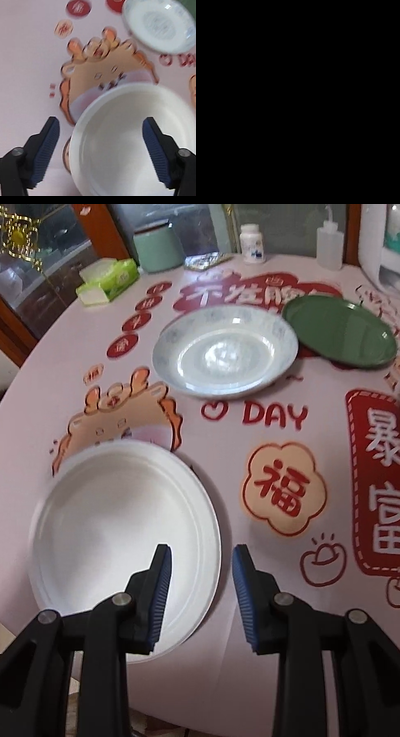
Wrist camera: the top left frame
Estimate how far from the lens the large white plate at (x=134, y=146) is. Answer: 10.0 inches
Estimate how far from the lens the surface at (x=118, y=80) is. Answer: 11.3 inches
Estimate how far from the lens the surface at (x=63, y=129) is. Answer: 10.1 inches
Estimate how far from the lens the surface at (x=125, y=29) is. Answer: 12.5 inches
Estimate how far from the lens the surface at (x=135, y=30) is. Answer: 12.3 inches
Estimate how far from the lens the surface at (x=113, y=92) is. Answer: 10.2 inches
